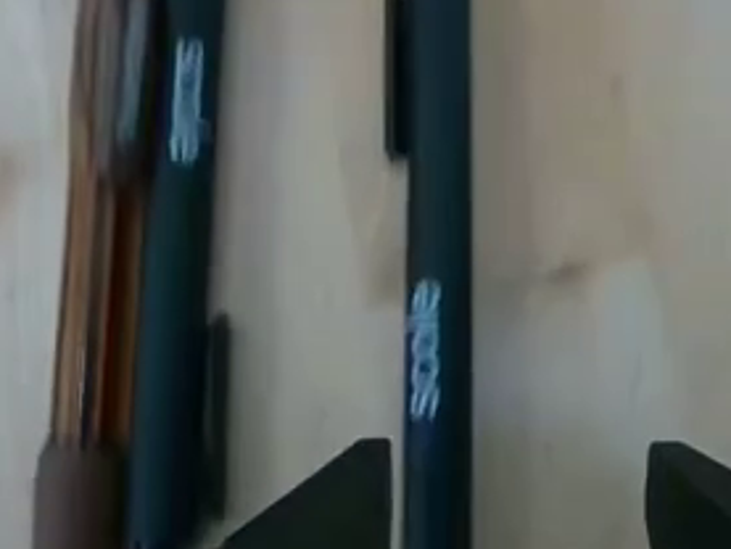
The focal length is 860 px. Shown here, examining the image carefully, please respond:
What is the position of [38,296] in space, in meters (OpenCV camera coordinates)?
(-0.050, 0.004, 0.136)

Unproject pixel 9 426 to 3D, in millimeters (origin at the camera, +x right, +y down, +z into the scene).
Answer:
(-53, 23, 131)

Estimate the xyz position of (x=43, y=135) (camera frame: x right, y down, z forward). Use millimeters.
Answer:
(-51, -22, 143)

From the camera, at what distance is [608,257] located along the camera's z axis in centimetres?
13.0

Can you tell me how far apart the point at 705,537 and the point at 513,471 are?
0.043 meters

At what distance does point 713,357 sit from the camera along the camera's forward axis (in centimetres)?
12.4

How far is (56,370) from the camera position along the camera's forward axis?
13.0 cm

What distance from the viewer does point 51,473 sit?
125mm

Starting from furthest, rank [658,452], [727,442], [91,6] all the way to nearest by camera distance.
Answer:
[91,6], [727,442], [658,452]

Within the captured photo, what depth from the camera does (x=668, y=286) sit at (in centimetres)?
12.8

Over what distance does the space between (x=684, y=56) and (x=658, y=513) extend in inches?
3.09

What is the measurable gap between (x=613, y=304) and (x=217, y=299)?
0.198ft

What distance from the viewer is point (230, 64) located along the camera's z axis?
14.3 centimetres

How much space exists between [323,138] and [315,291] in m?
0.025

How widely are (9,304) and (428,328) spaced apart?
0.065 metres

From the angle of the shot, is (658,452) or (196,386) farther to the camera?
(196,386)

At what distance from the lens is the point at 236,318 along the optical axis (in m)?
0.132

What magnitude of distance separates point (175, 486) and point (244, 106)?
60mm

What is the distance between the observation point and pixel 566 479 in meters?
0.122

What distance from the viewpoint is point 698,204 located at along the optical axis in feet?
0.429

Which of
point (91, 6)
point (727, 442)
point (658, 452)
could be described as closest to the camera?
point (658, 452)

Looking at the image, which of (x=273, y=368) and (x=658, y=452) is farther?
(x=273, y=368)
